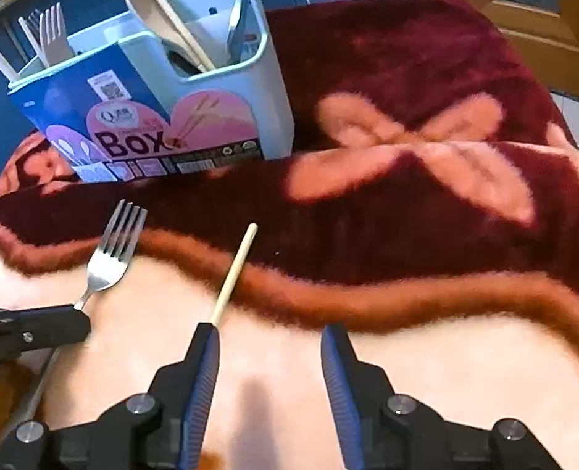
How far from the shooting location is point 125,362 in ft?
0.556

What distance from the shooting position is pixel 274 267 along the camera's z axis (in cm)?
18.6

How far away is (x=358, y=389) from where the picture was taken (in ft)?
0.282

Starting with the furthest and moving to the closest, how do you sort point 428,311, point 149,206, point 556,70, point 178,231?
point 556,70, point 149,206, point 178,231, point 428,311

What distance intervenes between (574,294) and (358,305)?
0.104 metres

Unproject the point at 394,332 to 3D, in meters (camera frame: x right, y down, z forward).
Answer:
(0.044, 0.040, 0.151)

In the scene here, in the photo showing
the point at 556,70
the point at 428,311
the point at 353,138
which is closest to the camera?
the point at 428,311

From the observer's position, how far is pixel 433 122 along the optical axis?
24.9 cm

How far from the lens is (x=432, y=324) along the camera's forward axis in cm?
14.9

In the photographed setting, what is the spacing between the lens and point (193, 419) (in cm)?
7.4

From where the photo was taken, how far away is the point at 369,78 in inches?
11.05

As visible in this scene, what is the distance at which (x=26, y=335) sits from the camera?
5.76 inches

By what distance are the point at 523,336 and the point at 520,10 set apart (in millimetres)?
1382

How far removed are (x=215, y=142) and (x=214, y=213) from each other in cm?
4.9

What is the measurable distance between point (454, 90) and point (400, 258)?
0.522 ft

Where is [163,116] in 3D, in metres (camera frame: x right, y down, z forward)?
(-0.075, -0.072, 0.213)

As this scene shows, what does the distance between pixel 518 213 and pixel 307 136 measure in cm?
16.3

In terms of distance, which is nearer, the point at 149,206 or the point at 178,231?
the point at 178,231

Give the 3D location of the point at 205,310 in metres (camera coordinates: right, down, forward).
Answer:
(-0.041, 0.037, 0.179)

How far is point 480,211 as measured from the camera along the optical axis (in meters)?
0.177

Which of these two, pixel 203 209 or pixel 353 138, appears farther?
pixel 353 138

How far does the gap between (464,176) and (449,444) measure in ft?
0.531

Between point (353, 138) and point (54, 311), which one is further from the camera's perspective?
point (353, 138)
